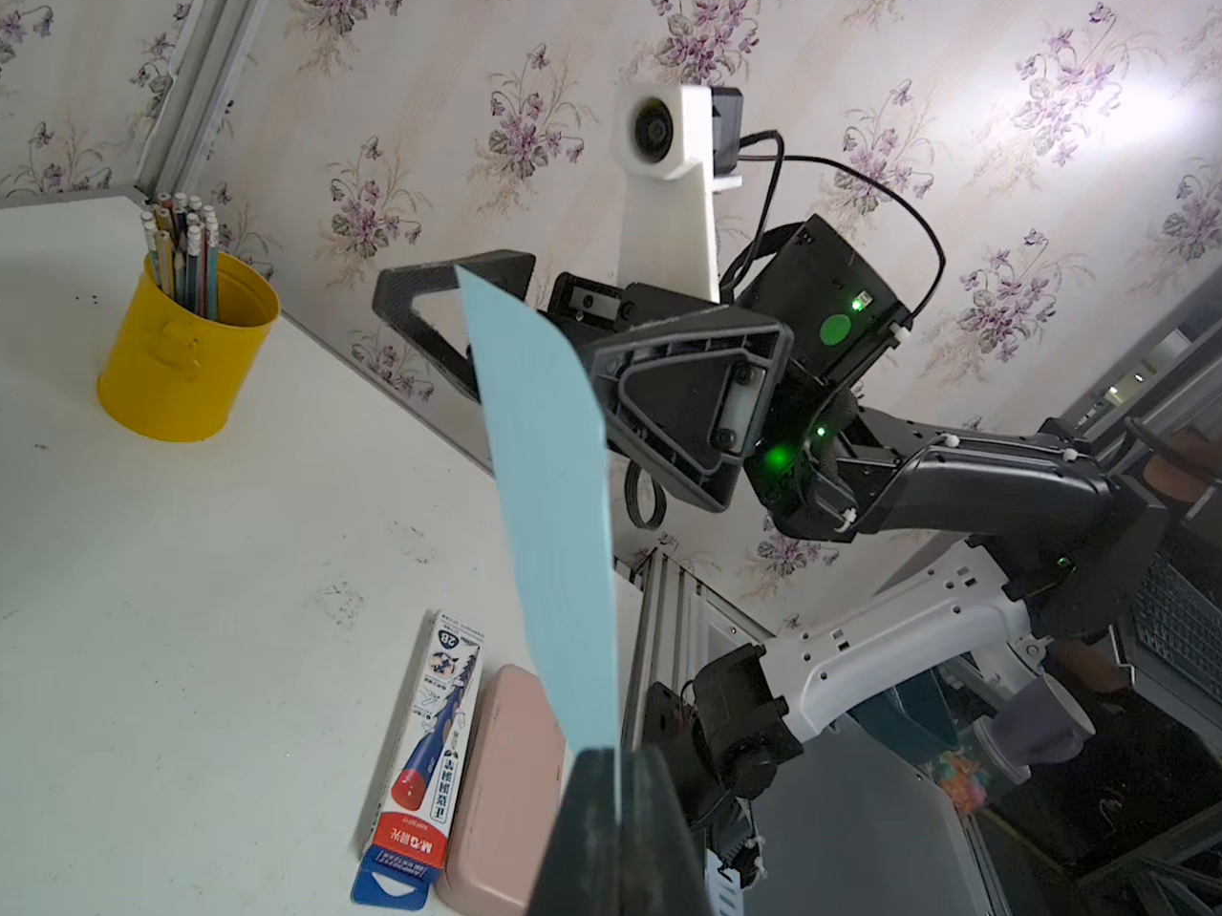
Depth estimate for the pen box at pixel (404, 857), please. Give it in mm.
roughly 395 mm
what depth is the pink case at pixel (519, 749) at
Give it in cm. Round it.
roughly 49 cm
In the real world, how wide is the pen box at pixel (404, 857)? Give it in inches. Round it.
roughly 2 in
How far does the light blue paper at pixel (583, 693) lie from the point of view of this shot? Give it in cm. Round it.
roughly 9 cm
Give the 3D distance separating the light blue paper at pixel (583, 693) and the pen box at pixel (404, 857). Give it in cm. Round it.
roughly 39 cm
